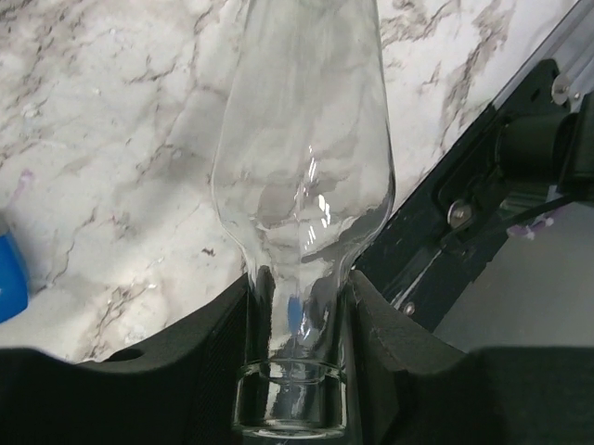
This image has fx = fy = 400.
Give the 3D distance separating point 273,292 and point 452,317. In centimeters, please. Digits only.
32.7
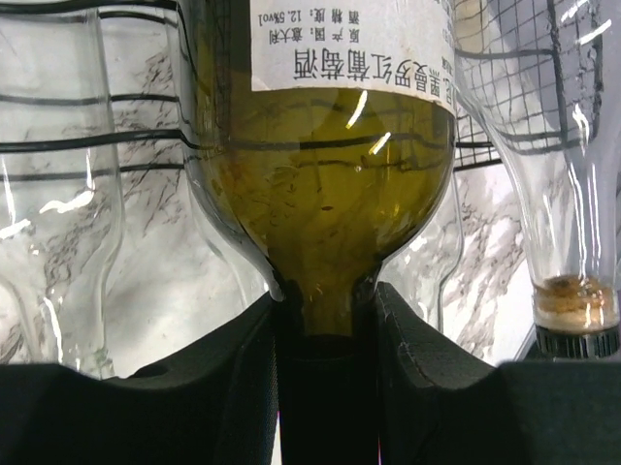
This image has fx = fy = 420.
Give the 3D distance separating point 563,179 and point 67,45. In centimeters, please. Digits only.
24.1
